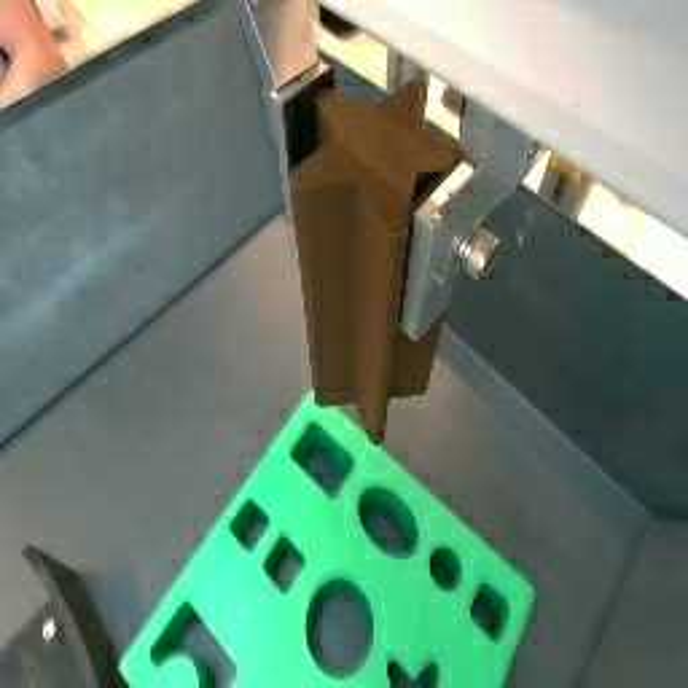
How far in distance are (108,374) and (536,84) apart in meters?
0.514

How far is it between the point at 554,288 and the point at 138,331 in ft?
1.511

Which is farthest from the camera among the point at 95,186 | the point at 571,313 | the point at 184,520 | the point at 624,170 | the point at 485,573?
the point at 95,186

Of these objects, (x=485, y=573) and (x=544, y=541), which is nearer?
(x=485, y=573)

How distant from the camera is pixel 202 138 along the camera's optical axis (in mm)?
508

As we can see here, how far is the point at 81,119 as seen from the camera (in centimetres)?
41.9

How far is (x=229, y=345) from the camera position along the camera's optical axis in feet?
1.641

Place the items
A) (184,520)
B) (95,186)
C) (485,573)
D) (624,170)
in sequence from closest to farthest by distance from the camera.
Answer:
(624,170) → (485,573) → (184,520) → (95,186)

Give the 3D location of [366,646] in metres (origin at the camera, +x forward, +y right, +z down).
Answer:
(0.354, 0.026, 0.193)

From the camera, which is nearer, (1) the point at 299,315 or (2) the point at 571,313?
(2) the point at 571,313

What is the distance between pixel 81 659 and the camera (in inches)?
12.07

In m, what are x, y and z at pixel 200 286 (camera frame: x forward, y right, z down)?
(0.541, -0.176, -0.056)

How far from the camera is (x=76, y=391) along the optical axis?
0.473 metres

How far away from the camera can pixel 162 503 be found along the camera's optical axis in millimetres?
417

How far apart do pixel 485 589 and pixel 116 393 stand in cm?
40.8

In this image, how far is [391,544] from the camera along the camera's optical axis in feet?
1.291

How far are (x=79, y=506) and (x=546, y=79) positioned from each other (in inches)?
18.91

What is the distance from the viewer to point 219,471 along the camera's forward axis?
0.431m

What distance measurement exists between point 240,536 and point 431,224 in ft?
1.092

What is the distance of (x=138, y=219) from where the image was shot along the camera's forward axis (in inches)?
18.96

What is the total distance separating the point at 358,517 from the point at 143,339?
31.3 cm

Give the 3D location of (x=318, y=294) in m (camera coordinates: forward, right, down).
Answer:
(0.141, -0.006, -0.012)

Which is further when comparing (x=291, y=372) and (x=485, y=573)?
(x=291, y=372)
